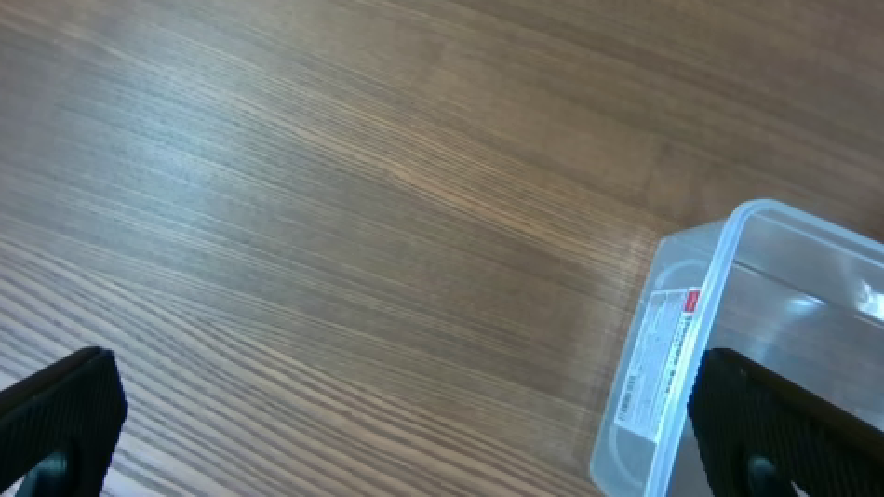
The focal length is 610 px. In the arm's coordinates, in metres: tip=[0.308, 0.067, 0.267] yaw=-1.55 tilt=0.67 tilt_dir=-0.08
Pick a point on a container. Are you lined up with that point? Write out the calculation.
Container: at (773, 285)
Where the gripper would land if lowered straight down: (370, 317)
Gap right in the image ≈ 0.266 m
Gap up in the image ≈ 0.022 m
Image right, in the arm's axes = (cos(yaw), sin(yaw)) = (cos(-1.55), sin(-1.55)) = (0.021, -1.000)
Image up, in the arm's axes = (-sin(yaw), cos(yaw)) = (1.000, 0.021)
Move = gap right · image right + gap up · image up = 0.266 · (0.021, -1.000) + 0.022 · (1.000, 0.021) = (0.028, -0.266) m
New position = tip + move = (0.308, 0.067) + (0.028, -0.266) = (0.336, -0.199) m
Distance to move = √(0.028² + (-0.266)²) = 0.267 m
Lined up (within 0.02 m)? 0.267 ≥ 0.02, so no
